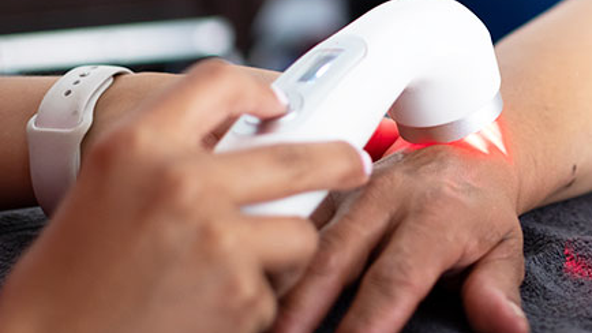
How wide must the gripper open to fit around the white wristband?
Roughly 2.4cm
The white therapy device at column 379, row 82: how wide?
Roughly 5.6cm
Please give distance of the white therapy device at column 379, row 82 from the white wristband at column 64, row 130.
Roughly 15.8cm
